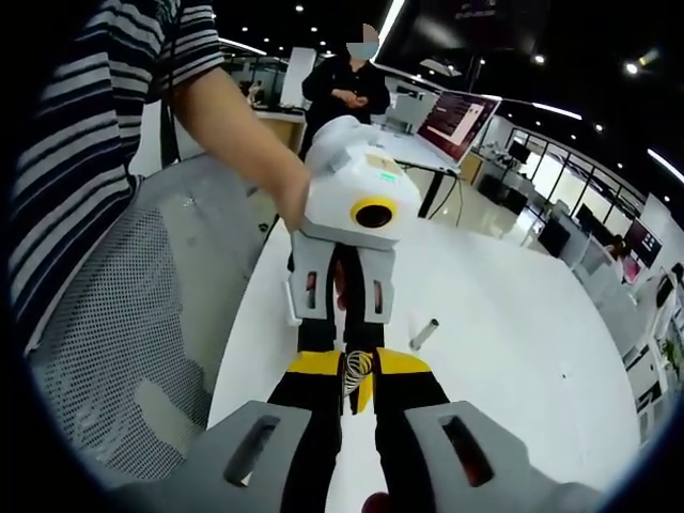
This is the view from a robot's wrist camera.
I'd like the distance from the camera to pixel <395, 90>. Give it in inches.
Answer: 167.4 inches or so.
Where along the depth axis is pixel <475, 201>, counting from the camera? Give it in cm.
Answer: 370.2 centimetres, roughly.
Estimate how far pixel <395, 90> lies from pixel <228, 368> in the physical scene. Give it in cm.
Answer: The distance is about 580.4 centimetres.
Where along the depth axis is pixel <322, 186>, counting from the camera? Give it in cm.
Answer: Roughly 13.3 centimetres.
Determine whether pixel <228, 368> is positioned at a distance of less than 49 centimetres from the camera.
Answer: Yes.
